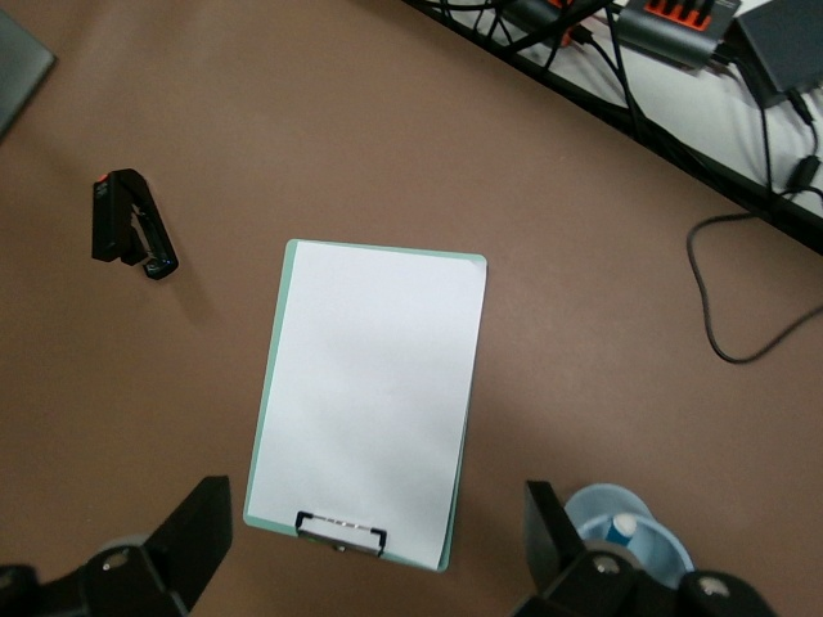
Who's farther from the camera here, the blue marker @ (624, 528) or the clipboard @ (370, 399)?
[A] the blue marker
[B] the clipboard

[B]

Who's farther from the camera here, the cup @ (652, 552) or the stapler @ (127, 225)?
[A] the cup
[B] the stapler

[B]

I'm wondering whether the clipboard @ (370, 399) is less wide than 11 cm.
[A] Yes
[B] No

[B]

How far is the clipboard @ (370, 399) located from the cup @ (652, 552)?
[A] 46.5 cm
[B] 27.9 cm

[B]

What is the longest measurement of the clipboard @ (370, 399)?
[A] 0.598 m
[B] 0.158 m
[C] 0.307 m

[C]

